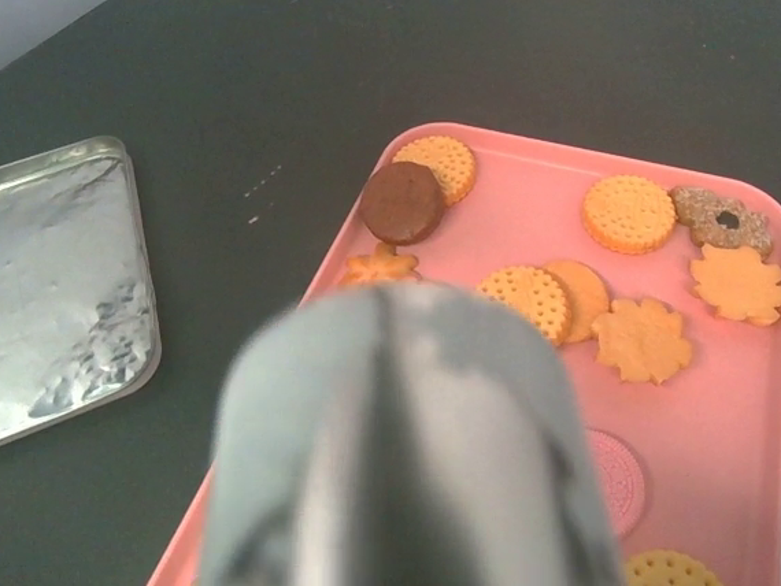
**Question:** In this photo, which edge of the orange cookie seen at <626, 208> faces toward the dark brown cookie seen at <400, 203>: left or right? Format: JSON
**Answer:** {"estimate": "left"}

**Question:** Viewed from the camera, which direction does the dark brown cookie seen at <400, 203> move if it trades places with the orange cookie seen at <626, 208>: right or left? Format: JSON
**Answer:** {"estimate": "right"}

